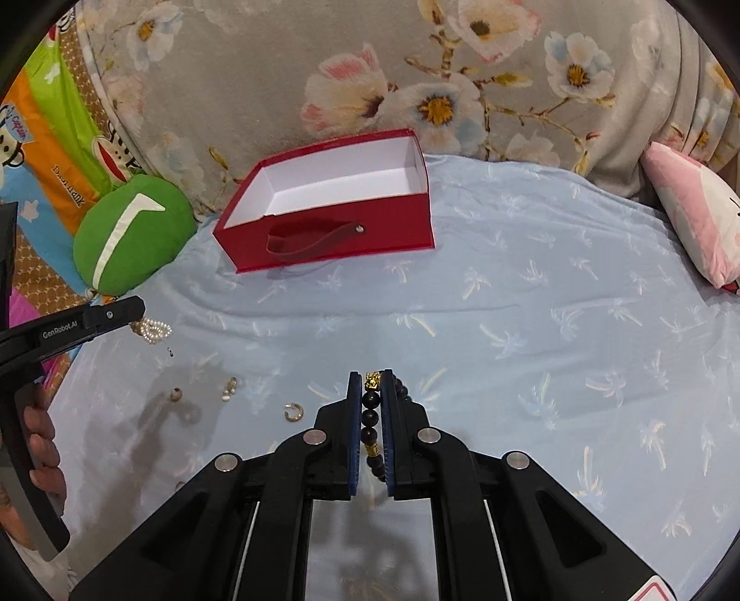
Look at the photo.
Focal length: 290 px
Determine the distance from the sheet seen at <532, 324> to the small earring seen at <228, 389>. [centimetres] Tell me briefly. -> Looks like 32.9 cm.
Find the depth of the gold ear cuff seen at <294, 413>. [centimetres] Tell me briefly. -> Its depth is about 24.4 cm.
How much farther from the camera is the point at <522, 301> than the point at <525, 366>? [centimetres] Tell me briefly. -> It's 5.8 cm farther away.
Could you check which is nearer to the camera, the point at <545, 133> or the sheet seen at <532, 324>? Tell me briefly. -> The sheet seen at <532, 324> is closest.
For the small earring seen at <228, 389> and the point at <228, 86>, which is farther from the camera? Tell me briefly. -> The point at <228, 86> is the more distant one.
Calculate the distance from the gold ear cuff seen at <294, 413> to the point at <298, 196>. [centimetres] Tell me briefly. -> Best guess: 45.6 cm.
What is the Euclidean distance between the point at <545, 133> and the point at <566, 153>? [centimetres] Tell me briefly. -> roughly 6.9 cm
